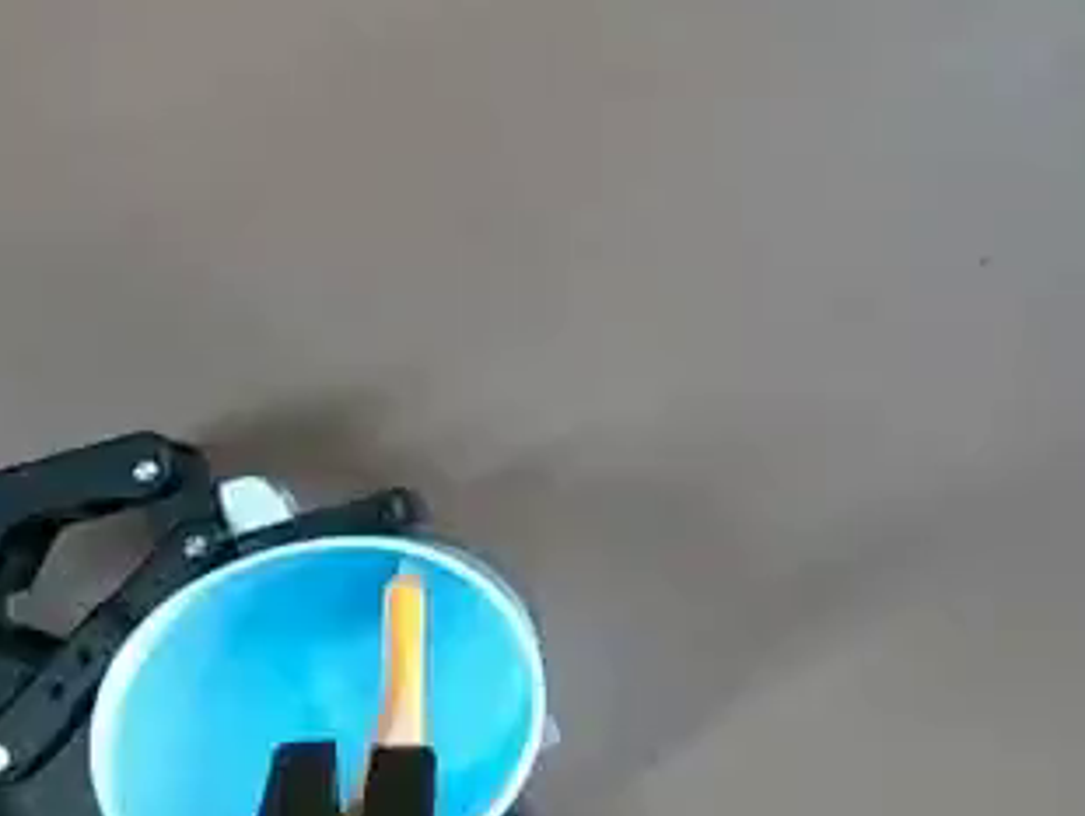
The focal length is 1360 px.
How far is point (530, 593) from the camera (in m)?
0.318
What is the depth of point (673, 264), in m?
0.317
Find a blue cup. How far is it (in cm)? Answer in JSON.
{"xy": [260, 656], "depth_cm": 26.9}
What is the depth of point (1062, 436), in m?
0.294
